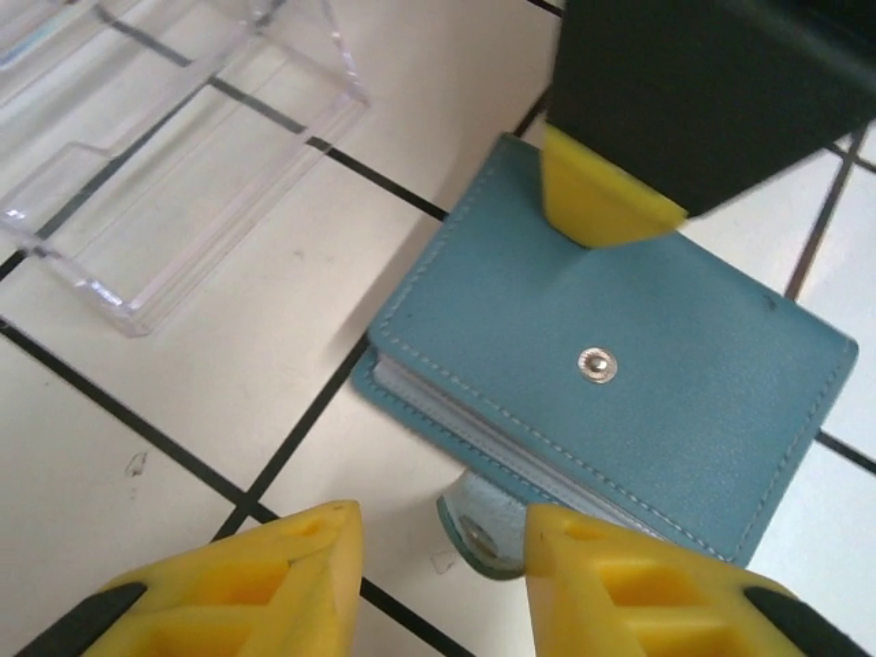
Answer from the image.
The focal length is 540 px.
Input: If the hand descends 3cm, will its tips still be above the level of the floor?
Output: yes
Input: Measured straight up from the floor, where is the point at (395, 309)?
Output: approx. 2cm
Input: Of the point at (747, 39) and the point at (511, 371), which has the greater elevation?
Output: the point at (747, 39)
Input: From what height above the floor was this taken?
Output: approx. 15cm
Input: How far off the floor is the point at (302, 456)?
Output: approx. 0cm
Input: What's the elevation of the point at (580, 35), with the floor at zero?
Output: approx. 9cm
